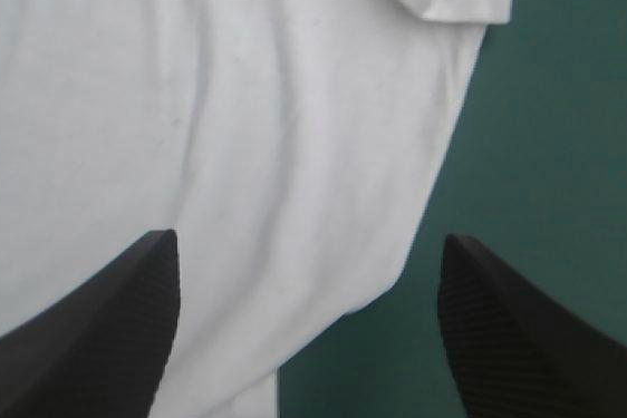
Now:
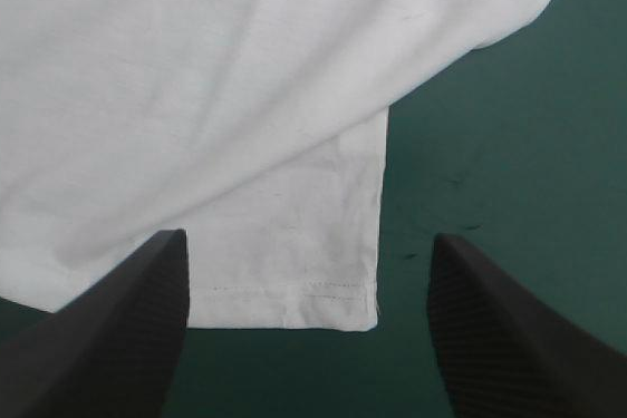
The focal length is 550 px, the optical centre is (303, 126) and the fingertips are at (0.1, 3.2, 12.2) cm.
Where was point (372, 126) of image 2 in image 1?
[262, 389]
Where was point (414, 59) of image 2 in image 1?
[292, 327]
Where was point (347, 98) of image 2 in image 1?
[238, 364]
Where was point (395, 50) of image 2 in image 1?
[276, 319]
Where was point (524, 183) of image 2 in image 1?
out of view
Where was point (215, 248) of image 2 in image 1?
out of view
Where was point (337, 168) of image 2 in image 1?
out of view
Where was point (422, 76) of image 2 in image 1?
[299, 343]
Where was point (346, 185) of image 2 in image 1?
out of view
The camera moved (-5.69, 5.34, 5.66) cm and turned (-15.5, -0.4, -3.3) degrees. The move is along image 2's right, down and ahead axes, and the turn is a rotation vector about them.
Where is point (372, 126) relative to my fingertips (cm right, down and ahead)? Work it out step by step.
Match in image 1: (262, 389)
Lens distortion: small
Without the rotation = (262, 389) rotated by (15.5, 0.4, 3.3) degrees = (259, 221)
Parallax in x = 259 − 372 = -113 px
Pixels from centre = 259 − 303 = -44 px
Depth = (focal length × move right − pixels from centre × move ahead) / parallax = (550 × (-5.69) − (-44) × 5.66) / (-113) = (-3129.5 − (-249.04)) / (-113) = -2880.46 / (-113) = 25.5 cm
Right of the camera = (x − centre x) × depth / focal length = (372 − 303) × 25.5 / 550 = 3.2 cm
Down from the camera = (y − centre y) × depth / focal length = (126 − 126) × 25.5 / 550 = 0.0 cm
From the fingertips = (right, down, depth) − fingertips = (3.2, 0.0, 25.5) − (0.1, 3.2, 12.2) = (3.1, -3.2, 13.3) cm
Between the fingers? no
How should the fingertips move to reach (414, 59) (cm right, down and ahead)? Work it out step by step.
Match in image 1: (292, 327)
Lens distortion: small
Without the rotation = (292, 327) rotated by (15.5, 0.4, 3.3) degrees = (290, 169)
Parallax in x = 290 − 414 = -124 px
Pixels from centre = 290 − 303 = -13 px
Depth = (focal length × move right − pixels from centre × move ahead) / parallax = (550 × (-5.69) − (-13) × 5.66) / (-124) = (-3129.5 − (-73.58)) / (-124) = -3055.92 / (-124) = 24.6 cm
Right of the camera = (x − centre x) × depth / focal length = (414 − 303) × 24.6 / 550 = 5.0 cm
Down from the camera = (y − centre y) × depth / focal length = (59 − 126) × 24.6 / 550 = -3.0 cm
From the fingertips = (right, down, depth) − fingertips = (5.0, -3.0, 24.6) − (0.1, 3.2, 12.2) = (4.9, -6.2, 12.4) cm
Between the fingers? no
